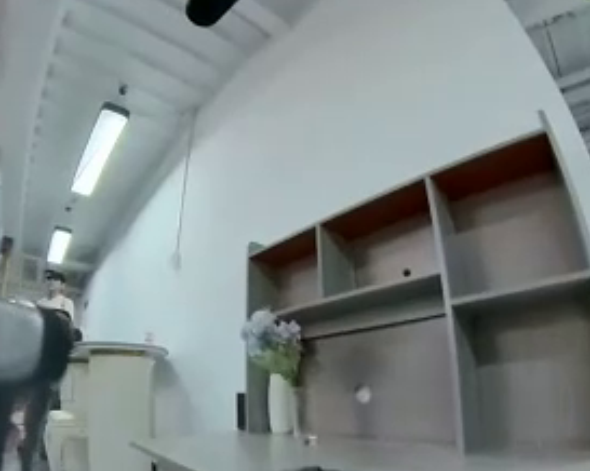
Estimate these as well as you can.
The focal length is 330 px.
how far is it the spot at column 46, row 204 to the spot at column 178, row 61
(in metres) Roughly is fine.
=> 2.49 metres
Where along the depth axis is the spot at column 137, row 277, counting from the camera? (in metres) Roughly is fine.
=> 2.51 metres
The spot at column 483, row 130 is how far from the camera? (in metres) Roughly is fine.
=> 0.76 metres
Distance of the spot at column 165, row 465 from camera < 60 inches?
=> yep
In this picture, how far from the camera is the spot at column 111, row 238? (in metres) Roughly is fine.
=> 3.83 metres
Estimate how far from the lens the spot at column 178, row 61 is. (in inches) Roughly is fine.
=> 86 inches
